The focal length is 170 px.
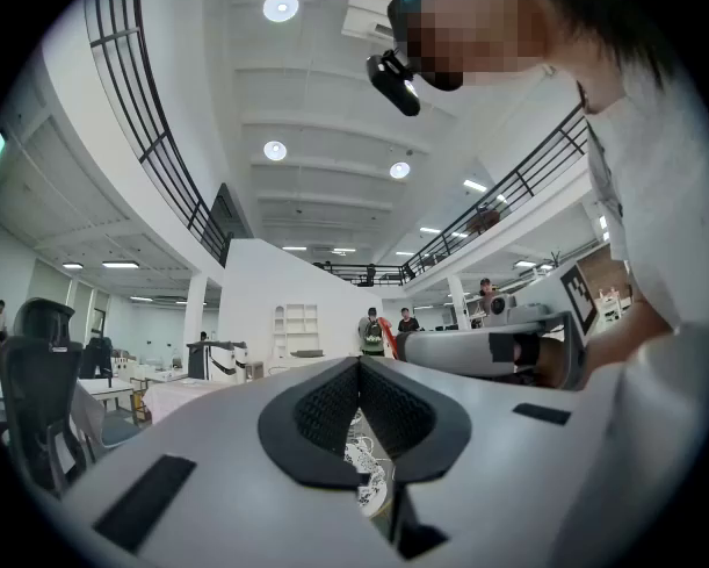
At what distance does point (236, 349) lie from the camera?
2510mm

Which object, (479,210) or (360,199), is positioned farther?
(360,199)

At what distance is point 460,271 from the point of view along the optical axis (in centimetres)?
384.4

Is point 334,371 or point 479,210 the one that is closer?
point 334,371

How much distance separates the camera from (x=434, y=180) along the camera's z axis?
13.749 ft

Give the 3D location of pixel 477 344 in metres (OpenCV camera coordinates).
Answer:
(0.080, 0.040, 0.098)

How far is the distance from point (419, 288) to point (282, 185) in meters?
5.078

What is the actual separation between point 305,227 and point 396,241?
330.5 cm

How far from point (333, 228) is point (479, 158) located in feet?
16.332

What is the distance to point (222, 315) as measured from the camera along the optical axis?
3.146 meters

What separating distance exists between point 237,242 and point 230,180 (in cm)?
152.8

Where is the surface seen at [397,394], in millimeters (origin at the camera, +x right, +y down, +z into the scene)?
(20, 53, 75)

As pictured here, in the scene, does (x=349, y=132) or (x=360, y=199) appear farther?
(x=360, y=199)

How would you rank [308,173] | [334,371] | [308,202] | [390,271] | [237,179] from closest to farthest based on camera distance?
[334,371], [237,179], [308,173], [308,202], [390,271]

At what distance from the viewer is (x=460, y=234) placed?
4124 millimetres

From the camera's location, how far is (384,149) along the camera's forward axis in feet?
12.104

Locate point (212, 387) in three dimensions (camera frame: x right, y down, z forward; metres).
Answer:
(-1.269, 0.940, 1.210)

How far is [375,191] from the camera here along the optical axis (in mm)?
4898

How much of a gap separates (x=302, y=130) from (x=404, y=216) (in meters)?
3.927

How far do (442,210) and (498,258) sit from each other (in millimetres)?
2510

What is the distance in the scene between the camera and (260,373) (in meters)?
2.888

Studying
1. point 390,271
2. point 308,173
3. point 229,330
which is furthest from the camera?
point 390,271

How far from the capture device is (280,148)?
301.7 centimetres
